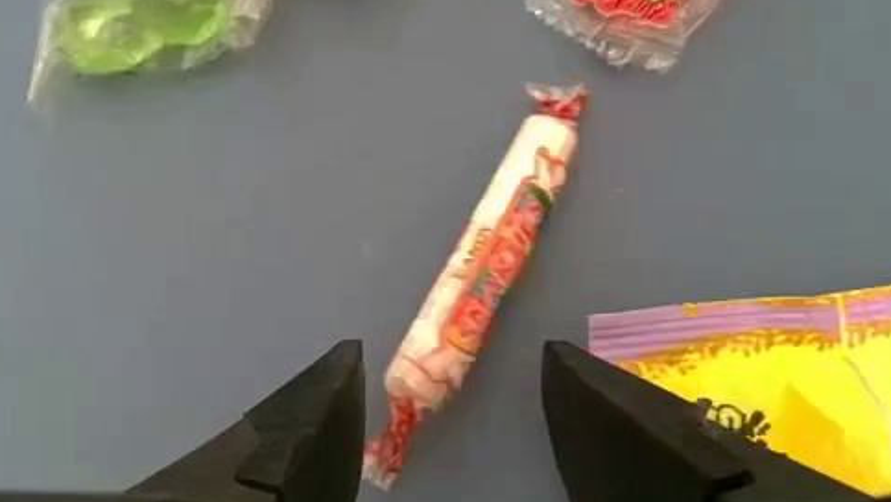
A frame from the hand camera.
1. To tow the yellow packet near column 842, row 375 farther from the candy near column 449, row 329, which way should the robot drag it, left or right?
Right.
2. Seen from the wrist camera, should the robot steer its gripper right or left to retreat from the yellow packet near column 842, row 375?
Left.
